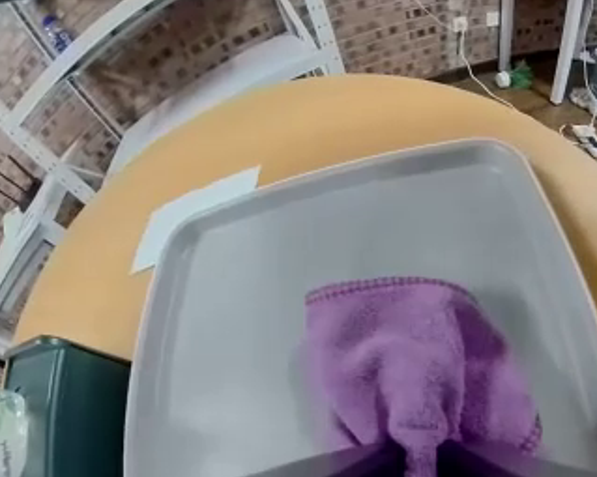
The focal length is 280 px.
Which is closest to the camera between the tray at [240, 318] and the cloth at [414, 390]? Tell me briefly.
The cloth, I think.

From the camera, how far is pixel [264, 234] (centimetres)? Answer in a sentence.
Pixel [264, 234] sits about 20.5 cm away.

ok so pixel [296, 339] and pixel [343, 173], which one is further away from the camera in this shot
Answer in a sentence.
It's pixel [343, 173].

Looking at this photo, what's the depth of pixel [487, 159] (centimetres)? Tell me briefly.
About 15.3 cm from the camera.

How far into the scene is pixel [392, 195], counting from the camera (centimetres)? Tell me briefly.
Depth: 17.3 cm.

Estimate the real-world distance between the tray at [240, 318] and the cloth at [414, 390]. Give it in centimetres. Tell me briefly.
11.7 cm

